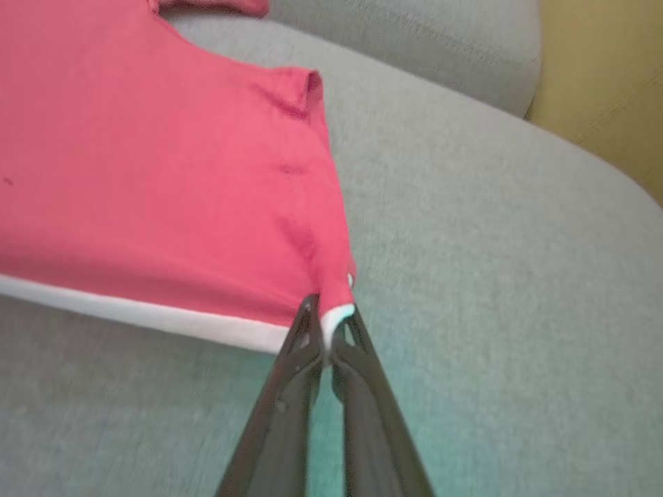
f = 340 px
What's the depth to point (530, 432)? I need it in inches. Close to 5.9 inches.
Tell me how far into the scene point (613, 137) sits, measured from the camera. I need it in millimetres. About 368 millimetres.
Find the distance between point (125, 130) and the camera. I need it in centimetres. Point (125, 130) sits about 14.4 centimetres away.
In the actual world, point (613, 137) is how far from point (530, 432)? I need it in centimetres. Roughly 36.2 centimetres.
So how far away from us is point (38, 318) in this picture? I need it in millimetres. Depth: 110 millimetres.
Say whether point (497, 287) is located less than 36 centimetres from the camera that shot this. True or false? True
